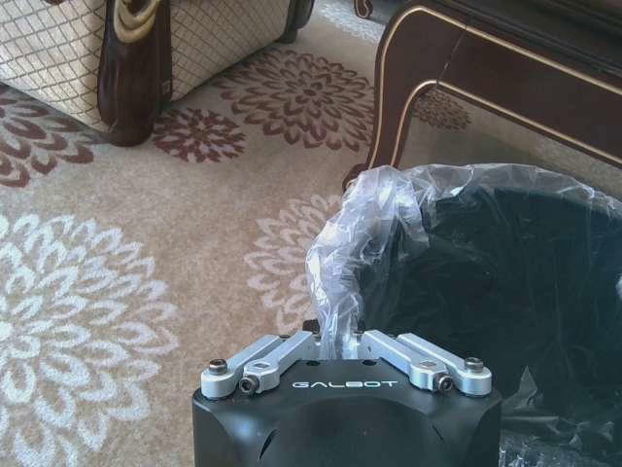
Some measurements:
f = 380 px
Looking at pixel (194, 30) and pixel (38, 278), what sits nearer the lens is pixel (38, 278).
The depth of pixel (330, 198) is 87.2 centimetres.
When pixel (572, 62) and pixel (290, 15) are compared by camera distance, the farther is pixel (290, 15).
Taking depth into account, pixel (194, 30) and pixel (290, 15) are 55.2 centimetres apart.
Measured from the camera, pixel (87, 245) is 63.5 centimetres away.
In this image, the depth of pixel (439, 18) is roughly 60.0 centimetres.
